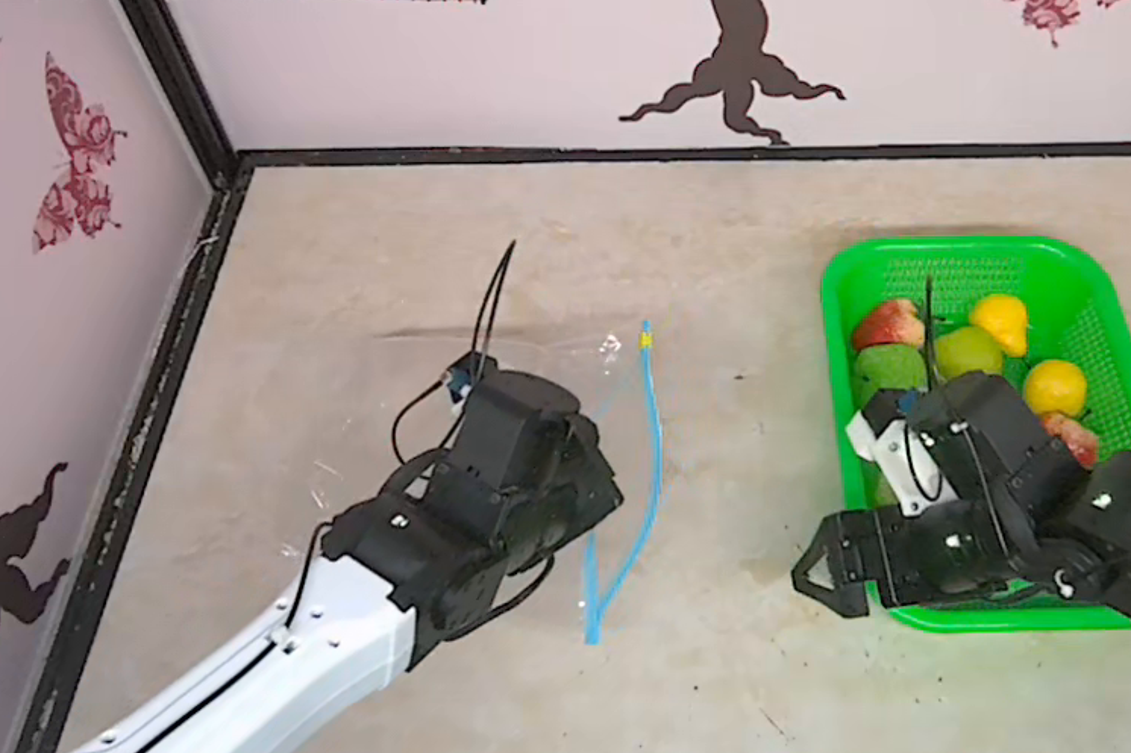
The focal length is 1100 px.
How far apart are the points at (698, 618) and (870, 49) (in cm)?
62.7
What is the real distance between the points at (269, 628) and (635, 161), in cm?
79.5
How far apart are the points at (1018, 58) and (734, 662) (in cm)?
69.7
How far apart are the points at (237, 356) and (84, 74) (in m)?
0.297
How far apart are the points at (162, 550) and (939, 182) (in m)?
0.845
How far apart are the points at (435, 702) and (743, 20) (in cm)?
71.5
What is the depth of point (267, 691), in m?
0.497
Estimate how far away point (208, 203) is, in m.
1.266
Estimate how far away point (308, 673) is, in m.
0.511
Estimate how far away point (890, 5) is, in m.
1.157
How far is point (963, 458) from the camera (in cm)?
65.2
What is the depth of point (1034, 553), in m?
0.607
